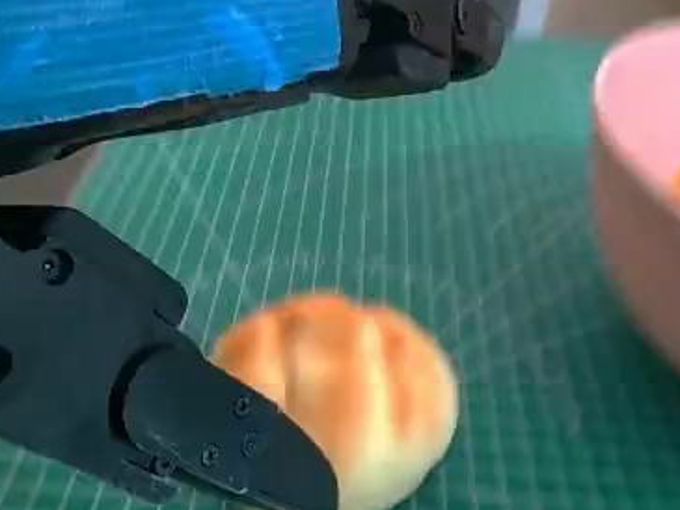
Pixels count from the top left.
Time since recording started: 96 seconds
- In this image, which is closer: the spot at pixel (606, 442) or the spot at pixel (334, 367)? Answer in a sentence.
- In the comparison between the spot at pixel (606, 442) and the spot at pixel (334, 367), the closer to the camera is the spot at pixel (334, 367).
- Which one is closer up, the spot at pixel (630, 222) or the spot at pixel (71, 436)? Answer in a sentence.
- From the camera's viewpoint, the closer of the spot at pixel (630, 222) and the spot at pixel (71, 436) is the spot at pixel (71, 436).
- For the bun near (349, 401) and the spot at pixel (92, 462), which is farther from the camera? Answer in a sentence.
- As for the bun near (349, 401) and the spot at pixel (92, 462), the farther away is the bun near (349, 401).
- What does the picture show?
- A black robot gripper is close to a golden-brown bun on a green cutting mat with white grid lines, with part of a pink bowl at the right.
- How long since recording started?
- 96 seconds
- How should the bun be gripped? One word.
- Gently
